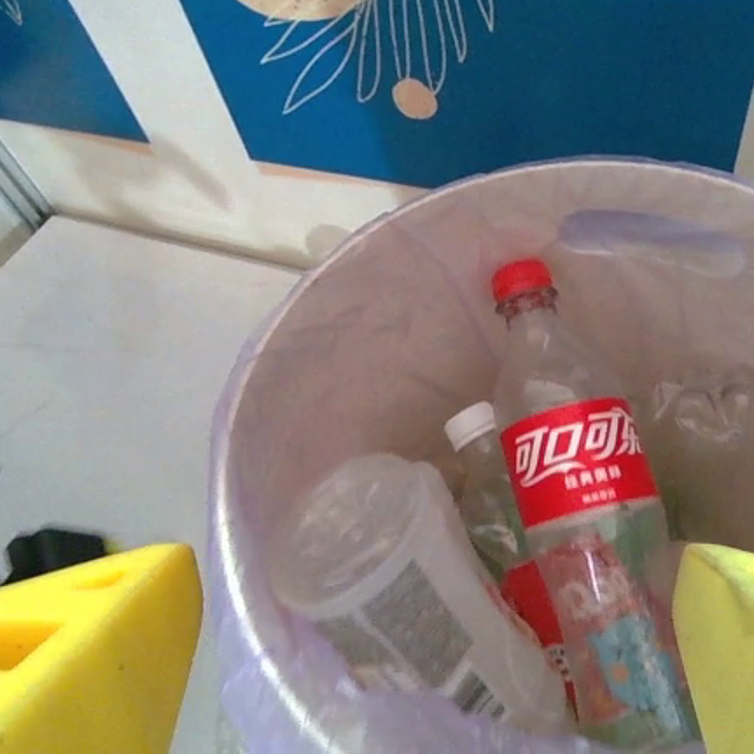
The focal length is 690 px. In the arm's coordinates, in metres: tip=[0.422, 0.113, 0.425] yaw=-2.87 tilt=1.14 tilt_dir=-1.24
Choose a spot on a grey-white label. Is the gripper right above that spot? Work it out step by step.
Grey-white label: pixel (385, 599)
Spot straight below the gripper: (504, 740)
Error right in the picture ≈ -0.037 m
Error up in the picture ≈ 0.042 m
Picture right, in the arm's axes = (cos(yaw), sin(yaw)) = (cos(-2.87), sin(-2.87)) = (-0.963, -0.268)
Picture up, in the arm's axes = (-sin(yaw), cos(yaw)) = (0.268, -0.963)
Move = error right × picture right + error up × picture up = -0.037 × (-0.963, -0.268) + 0.042 × (0.268, -0.963) = (0.047, -0.031) m
Goal = tip + move = (0.422, 0.113) + (0.047, -0.031) = (0.469, 0.082) m
Distance to move = √(0.047² + (-0.031)²) = 0.056 m
Lined up (within 0.02 m)? 0.056 ≥ 0.02, so no
